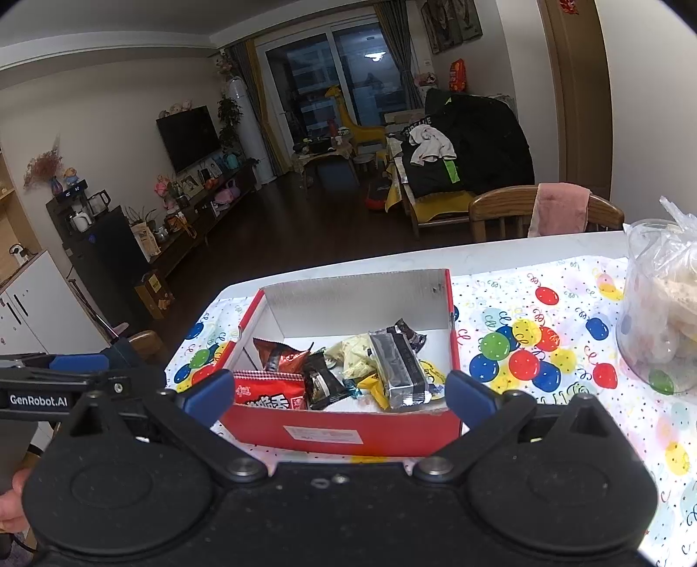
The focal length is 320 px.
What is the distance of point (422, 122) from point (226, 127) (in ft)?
10.70

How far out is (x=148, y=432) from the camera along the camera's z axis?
2.93 inches

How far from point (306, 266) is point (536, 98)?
1.96 m

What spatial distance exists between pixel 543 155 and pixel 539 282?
1845mm

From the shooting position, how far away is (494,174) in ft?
5.58

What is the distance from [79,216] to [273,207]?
7.236 feet

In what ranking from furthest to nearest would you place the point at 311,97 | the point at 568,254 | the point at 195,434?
the point at 311,97 → the point at 568,254 → the point at 195,434

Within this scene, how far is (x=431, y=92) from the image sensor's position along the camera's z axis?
3.54 meters

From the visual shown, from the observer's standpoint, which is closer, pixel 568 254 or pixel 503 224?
pixel 568 254

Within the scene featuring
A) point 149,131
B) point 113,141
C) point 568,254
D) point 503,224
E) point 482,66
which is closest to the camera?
point 568,254

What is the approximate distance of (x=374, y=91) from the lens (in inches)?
159.33

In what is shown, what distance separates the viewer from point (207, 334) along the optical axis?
2.028 feet

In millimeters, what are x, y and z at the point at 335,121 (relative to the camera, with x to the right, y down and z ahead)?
(-92, -2577, 4300)

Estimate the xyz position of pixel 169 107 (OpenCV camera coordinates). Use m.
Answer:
(-2.001, -2.196, 2.917)

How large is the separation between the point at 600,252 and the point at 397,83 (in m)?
4.57

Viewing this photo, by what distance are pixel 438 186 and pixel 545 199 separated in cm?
119.2

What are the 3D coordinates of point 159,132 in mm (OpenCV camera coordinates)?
(-1990, -1797, 2809)

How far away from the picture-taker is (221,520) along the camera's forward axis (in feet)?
0.14

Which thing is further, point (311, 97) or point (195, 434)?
point (311, 97)

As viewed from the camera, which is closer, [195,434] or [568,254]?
[195,434]

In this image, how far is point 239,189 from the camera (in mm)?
3942

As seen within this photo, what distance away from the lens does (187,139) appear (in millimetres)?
3255

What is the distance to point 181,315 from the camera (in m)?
2.17
